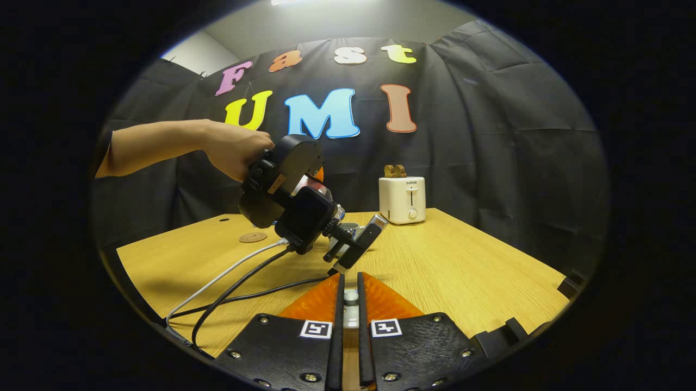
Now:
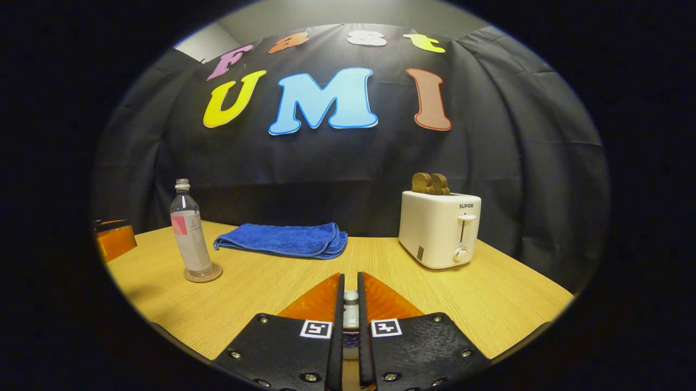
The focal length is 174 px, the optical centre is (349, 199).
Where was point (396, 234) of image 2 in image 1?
[378, 209]
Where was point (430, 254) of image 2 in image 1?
[394, 214]
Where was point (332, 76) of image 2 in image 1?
[325, 97]
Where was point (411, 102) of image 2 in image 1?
[384, 113]
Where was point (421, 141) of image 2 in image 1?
[393, 142]
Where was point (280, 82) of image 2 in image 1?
[286, 102]
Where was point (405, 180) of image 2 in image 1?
[382, 171]
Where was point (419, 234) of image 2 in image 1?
[387, 204]
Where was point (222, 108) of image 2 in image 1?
[240, 123]
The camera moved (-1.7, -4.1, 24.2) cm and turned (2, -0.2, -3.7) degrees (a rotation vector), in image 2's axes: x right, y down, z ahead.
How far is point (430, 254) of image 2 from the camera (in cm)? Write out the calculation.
Same point in image 1: (394, 214)
Lens distortion: too large to triangulate
Depth by eye ≈ 29.6 cm
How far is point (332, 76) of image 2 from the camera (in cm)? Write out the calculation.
Same point in image 1: (325, 97)
Lens distortion: too large to triangulate
Depth by eye ≈ 47.1 cm
